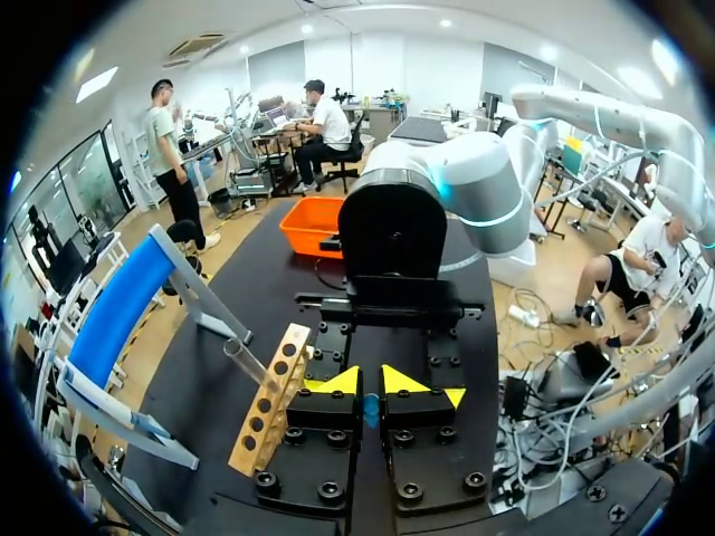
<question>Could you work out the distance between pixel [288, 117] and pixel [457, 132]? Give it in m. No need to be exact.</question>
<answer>The distance is about 1.93m.</answer>
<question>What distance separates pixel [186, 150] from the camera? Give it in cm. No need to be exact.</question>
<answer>Estimated at 311cm.</answer>
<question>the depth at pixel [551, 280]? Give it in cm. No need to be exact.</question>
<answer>It's 155cm away.</answer>
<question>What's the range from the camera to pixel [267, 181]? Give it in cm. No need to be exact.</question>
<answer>Depth: 233cm.</answer>
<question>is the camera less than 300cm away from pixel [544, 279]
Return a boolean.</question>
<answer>True</answer>
